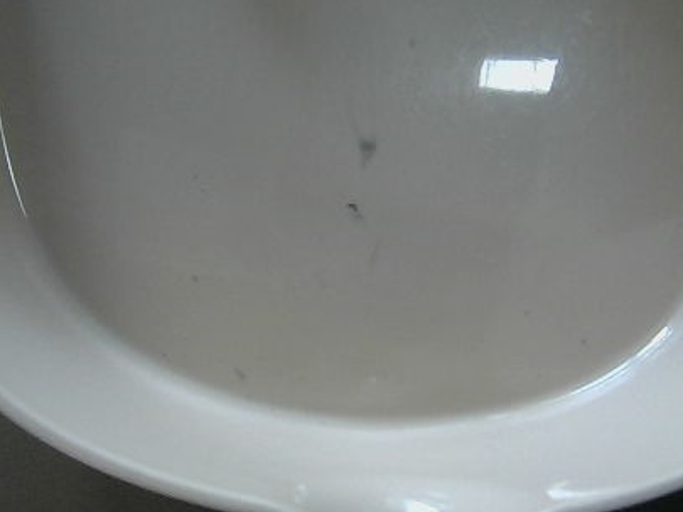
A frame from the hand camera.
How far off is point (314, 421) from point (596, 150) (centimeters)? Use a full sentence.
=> The distance separating point (596, 150) and point (314, 421) is roughly 10.1 cm.
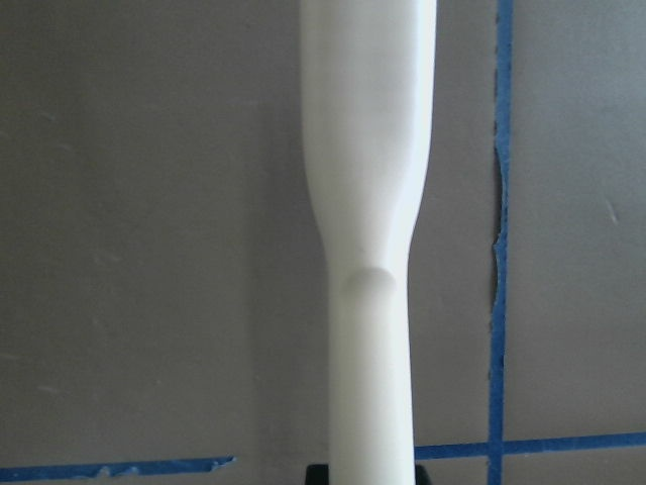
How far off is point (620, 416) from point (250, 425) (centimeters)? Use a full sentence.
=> The distance separating point (250, 425) and point (620, 416) is roughly 26.0 cm.
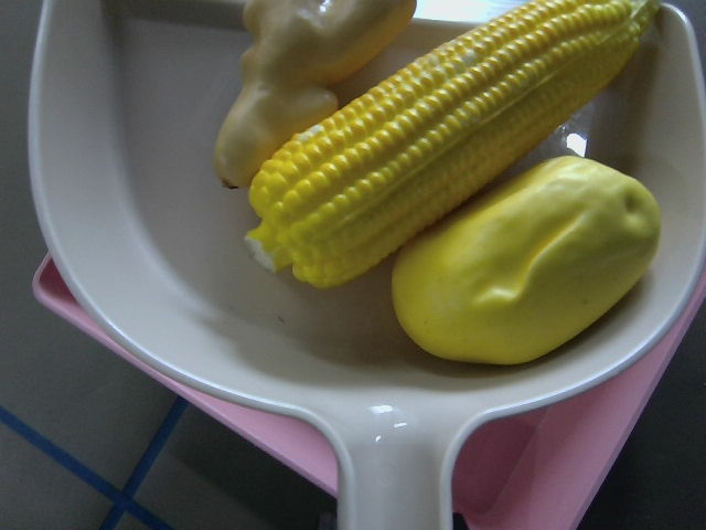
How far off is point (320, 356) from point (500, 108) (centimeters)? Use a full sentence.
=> The distance separating point (500, 108) and point (320, 356) is roughly 10.9 cm.
